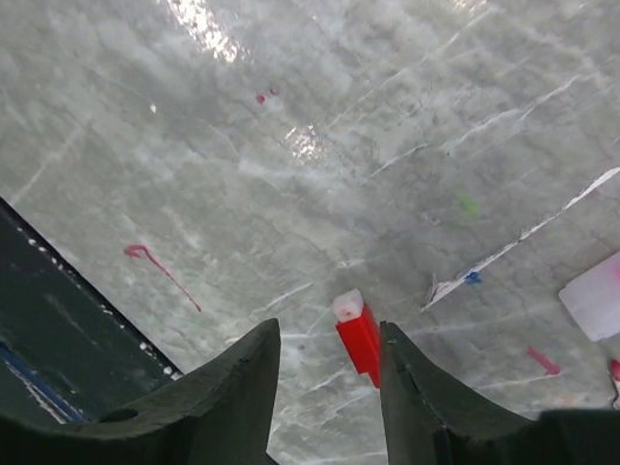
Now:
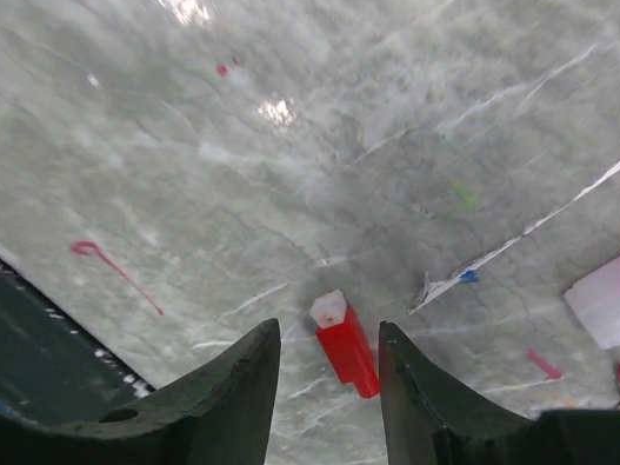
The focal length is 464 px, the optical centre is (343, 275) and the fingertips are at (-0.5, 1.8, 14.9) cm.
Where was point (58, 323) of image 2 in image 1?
[109, 318]
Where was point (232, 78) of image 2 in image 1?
[269, 105]
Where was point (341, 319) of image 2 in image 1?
[358, 314]
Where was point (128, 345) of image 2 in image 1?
[169, 339]
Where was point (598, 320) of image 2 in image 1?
[587, 316]
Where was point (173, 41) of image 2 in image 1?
[221, 76]
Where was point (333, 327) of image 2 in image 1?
[351, 322]
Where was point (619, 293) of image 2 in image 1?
[605, 291]
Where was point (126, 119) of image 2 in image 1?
[178, 140]
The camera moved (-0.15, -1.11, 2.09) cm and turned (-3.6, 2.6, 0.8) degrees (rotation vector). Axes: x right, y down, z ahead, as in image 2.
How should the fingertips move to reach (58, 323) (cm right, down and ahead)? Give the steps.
In image 1: (109, 318)
Lens distortion: small
With the camera's turn undone = (109, 318) rotated by (3.6, -2.6, -0.8) degrees = (83, 293)
Parallax in y = 293 - 323 = -30 px
Pixels from centre = 293 - 275 = 18 px
Depth = (focal length * move down - pixels from centre * move ahead) / parallax = (464 * (-1.11) - 18 * 2.09) / (-30) = (-515.04 - 37.62) / (-30) = -552.66 / (-30) = 18.4 cm
Right of the camera = (x - centre x) * depth / focal length = (58 - 343) * 18.4 / 464 = -11.3 cm
Down from the camera = (y - centre y) * depth / focal length = (323 - 275) * 18.4 / 464 = 1.9 cm
Offset = (right, down, depth) - fingertips = (-11.3, 1.9, 18.4) - (-0.5, 1.8, 14.9) = (-10.8, 0.1, 3.5) cm
Is that point where the fingertips would close? no
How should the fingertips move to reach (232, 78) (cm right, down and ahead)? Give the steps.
In image 1: (269, 105)
Lens distortion: small
With the camera's turn undone = (269, 105) rotated by (3.6, -2.6, -0.8) degrees = (242, 71)
Parallax in x = 242 - 232 = 10 px
Pixels from centre = 242 - 343 = -101 px
Depth = (focal length * move right - pixels from centre * move ahead) / parallax = (464 * (-0.15) - (-101) * 2.09) / 10 = (-69.6 - (-211.09)) / 10 = 141.49 / 10 = 14.1 cm
Right of the camera = (x - centre x) * depth / focal length = (232 - 343) * 14.1 / 464 = -3.4 cm
Down from the camera = (y - centre y) * depth / focal length = (78 - 275) * 14.1 / 464 = -6.0 cm
Offset = (right, down, depth) - fingertips = (-3.4, -6.0, 14.1) - (-0.5, 1.8, 14.9) = (-2.9, -7.8, -0.8) cm
Is that point where the fingertips would close? no
